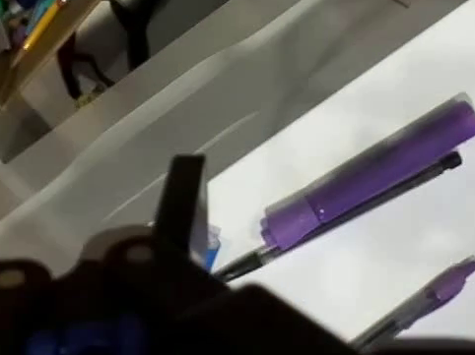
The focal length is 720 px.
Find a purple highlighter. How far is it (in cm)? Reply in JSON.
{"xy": [373, 170], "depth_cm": 35.6}
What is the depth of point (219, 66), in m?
0.529
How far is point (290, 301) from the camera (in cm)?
38.5
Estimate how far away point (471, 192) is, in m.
0.383
